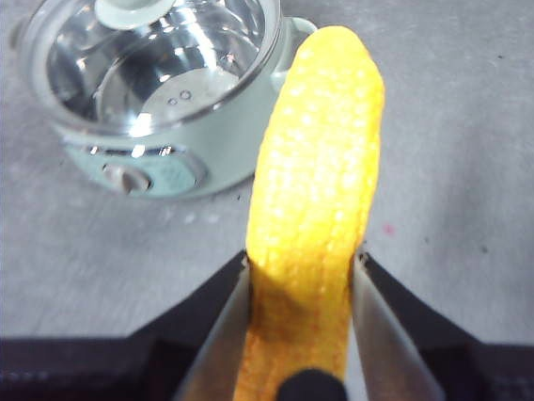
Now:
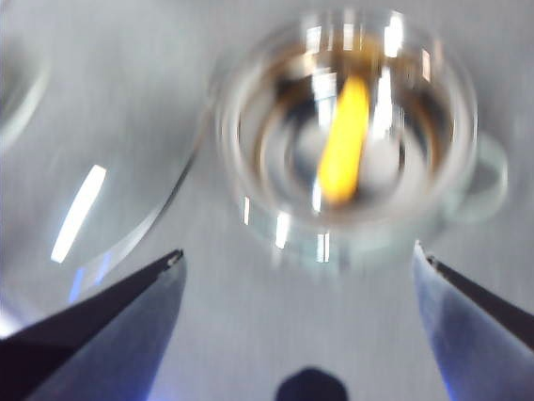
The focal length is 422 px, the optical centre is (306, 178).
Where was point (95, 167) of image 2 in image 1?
out of view
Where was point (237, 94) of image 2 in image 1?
[38, 44]
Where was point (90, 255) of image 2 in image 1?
out of view
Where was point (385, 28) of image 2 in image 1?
out of view
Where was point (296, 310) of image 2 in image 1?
[172, 260]
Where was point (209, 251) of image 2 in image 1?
[62, 237]
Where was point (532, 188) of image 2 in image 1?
hidden
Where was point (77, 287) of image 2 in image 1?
out of view
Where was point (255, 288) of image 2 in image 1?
[122, 255]
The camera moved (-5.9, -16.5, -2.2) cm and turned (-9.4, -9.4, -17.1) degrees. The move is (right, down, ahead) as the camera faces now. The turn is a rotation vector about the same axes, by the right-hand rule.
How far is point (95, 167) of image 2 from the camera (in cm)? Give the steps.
Same point in image 1: out of view, so can't triangulate
Depth by eye: about 54.5 cm
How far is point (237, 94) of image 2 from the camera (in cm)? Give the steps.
Same point in image 1: (38, 44)
Lens distortion: small
Without the rotation = (38, 44) rotated by (9.4, 9.4, 17.1) degrees = (169, -87)
Parallax in y = -87 - 94 = -181 px
Pixels from centre = -87 - 178 = -265 px
Depth = (focal length * move down - pixels from centre * move ahead) / parallax = (422 * (-16.5) - (-265) * (-2.2)) / (-181) = (-6963 - 583) / (-181) = -7546 / (-181) = 41.7 cm
